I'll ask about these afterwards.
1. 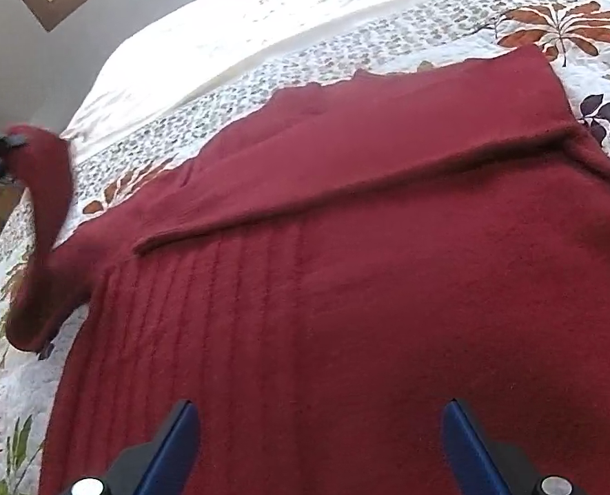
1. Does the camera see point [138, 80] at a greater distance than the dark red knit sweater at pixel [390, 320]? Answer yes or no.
Yes
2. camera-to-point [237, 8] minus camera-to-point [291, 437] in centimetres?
About 81.0 cm
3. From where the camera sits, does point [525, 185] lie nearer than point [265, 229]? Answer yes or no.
Yes
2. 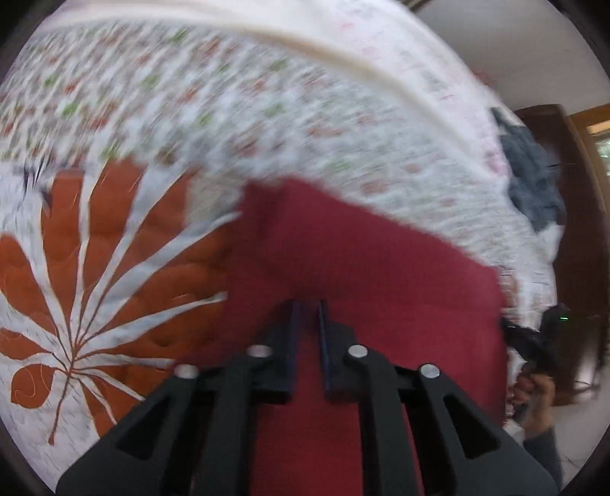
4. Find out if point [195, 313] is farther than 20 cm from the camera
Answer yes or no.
No
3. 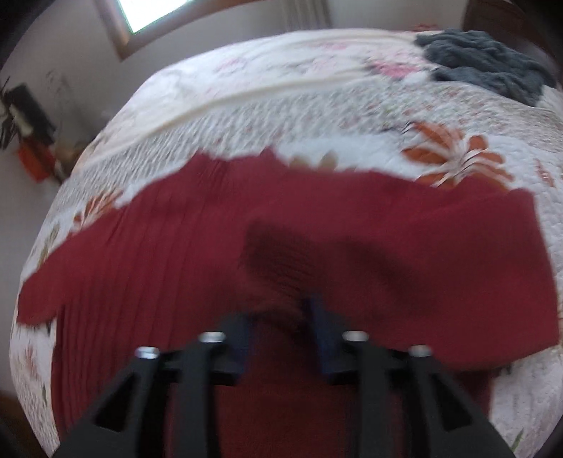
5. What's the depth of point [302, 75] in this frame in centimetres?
About 43.2 cm
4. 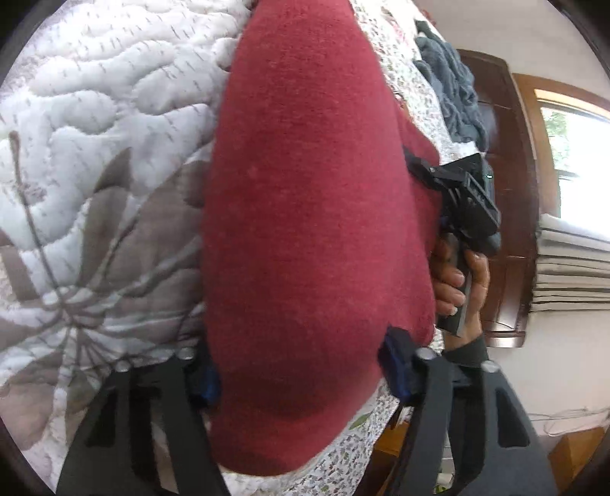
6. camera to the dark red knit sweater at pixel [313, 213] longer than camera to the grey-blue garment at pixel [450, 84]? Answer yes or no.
No
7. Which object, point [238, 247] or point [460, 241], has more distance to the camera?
Point [460, 241]
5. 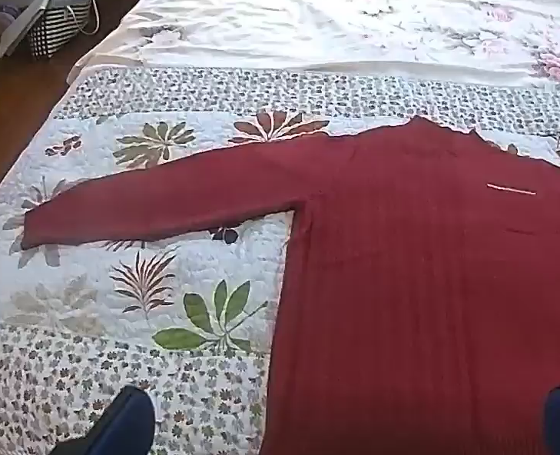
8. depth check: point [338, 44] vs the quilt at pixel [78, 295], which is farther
Point [338, 44]
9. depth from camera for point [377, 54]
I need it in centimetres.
About 99.5 cm
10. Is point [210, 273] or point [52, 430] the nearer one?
Point [52, 430]
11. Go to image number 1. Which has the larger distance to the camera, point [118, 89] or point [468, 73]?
Point [118, 89]
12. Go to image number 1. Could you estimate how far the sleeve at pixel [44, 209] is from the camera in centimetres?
About 34.9 cm
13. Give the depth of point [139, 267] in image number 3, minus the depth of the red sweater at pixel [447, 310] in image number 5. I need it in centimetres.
-34.8 cm
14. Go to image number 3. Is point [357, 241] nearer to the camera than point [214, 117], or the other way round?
Point [357, 241]
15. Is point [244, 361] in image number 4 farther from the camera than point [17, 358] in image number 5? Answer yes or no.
No
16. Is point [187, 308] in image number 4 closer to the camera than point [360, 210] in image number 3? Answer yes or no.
Yes
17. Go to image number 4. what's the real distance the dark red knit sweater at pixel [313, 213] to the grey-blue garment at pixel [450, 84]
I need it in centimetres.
About 87.4 cm
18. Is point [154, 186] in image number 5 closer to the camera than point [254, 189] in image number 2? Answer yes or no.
No
